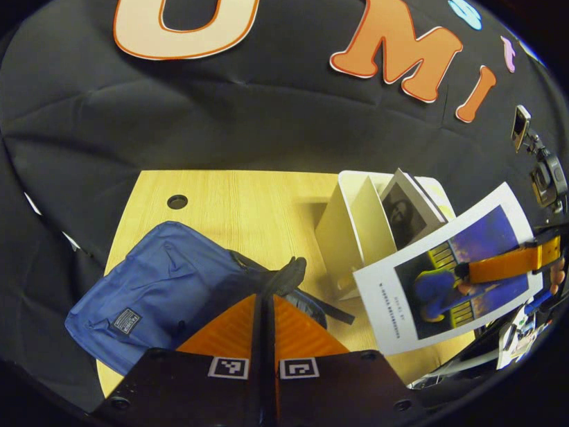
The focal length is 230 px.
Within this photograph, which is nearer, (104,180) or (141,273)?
(141,273)

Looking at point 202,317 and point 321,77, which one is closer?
point 202,317

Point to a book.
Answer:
[440, 278]

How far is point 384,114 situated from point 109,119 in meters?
0.75

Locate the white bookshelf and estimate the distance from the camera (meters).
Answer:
(350, 229), 0.419 meters

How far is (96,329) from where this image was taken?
19.1cm

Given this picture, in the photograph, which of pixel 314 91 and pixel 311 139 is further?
pixel 311 139

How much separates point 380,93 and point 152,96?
1.858 ft

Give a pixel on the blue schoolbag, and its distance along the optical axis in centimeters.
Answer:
(163, 285), 29.0 centimeters

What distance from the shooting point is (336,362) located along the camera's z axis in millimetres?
66

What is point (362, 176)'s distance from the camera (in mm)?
489

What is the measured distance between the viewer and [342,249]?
17.61 inches

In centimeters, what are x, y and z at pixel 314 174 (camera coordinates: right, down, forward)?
(10.5, -15.2, 75.1)

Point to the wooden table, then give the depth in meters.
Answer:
(231,202), 0.601 meters

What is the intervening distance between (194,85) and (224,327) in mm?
509

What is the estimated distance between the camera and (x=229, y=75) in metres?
0.38

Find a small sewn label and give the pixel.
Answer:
(126, 320)

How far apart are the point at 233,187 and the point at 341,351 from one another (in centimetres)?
60.8

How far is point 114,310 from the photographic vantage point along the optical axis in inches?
8.98

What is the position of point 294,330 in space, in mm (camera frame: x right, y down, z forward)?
(7, 68, 99)

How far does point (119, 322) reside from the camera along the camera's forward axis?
218mm

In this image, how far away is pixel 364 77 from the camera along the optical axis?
41.4 centimetres
